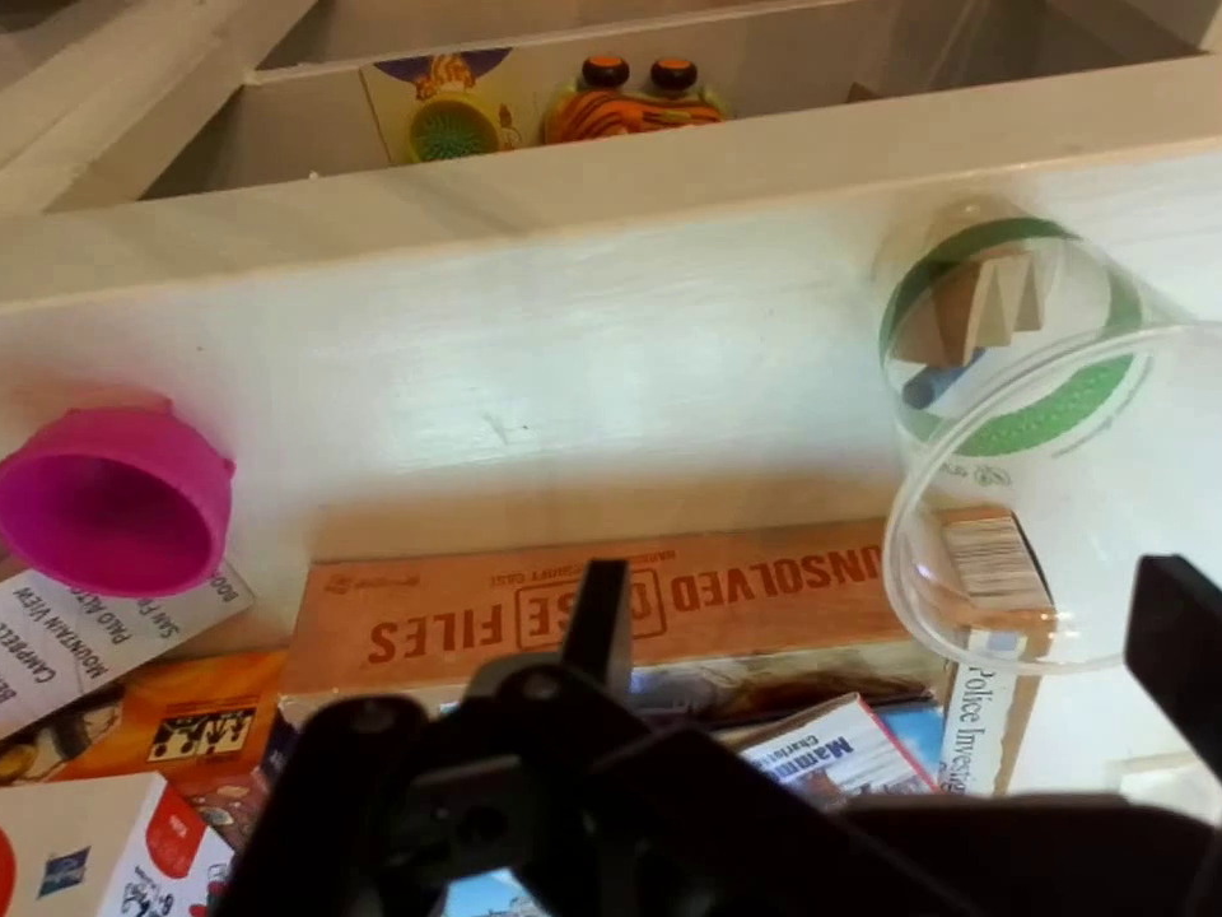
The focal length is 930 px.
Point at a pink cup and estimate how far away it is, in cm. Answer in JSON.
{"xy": [113, 502], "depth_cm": 28.6}
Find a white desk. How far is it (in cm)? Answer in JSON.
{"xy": [578, 395], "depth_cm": 28.8}
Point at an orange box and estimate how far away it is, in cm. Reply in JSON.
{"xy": [723, 595], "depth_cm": 30.9}
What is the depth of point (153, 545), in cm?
28.4
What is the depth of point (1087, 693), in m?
0.419
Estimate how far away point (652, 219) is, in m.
0.252
